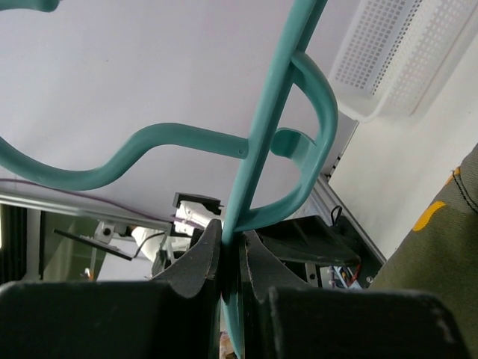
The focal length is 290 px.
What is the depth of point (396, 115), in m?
0.58
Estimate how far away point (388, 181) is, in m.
0.62
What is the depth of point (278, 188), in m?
0.94
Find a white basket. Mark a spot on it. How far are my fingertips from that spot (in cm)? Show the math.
Where the fingertips would meet: at (231, 221), depth: about 14.9 cm
White basket: at (399, 44), depth: about 68.1 cm
Ahead = object depth - fingertip depth = 68.1 - 14.9 = 53.2 cm
Right of the fingertips: about 38.1 cm
Down from the fingertips: about -34.3 cm
Distance = sqrt(ahead^2 + right^2 + down^2) = sqrt(53.2^2 + 38.1^2 + (-34.3)^2) = 73.9 cm
